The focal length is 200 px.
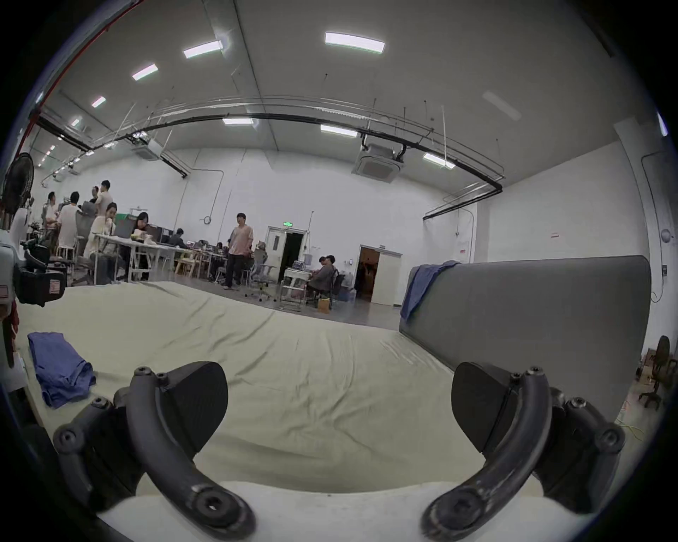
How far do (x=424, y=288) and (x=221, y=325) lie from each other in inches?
43.64

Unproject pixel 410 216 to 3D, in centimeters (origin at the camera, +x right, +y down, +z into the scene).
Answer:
(286.9, -217.6, 752.5)

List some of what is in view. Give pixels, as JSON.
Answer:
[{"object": "blue shirt", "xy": [61, 367]}]

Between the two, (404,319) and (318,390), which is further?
(404,319)

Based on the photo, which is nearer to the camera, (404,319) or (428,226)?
(404,319)

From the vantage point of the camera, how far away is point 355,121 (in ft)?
15.02

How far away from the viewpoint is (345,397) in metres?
0.49

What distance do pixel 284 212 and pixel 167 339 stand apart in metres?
7.18

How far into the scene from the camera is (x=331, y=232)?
7.28 metres

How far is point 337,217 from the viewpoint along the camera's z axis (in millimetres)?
7294

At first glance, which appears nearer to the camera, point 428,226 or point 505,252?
point 505,252

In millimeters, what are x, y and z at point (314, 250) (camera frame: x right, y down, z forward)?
(-883, -755, 7212)

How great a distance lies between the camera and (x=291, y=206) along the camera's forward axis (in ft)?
23.41

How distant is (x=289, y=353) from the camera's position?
28.24 inches

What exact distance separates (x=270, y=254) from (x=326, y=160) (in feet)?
14.18

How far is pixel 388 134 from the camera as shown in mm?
3286

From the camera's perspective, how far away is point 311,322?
4.184 ft

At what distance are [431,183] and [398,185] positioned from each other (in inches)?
58.10
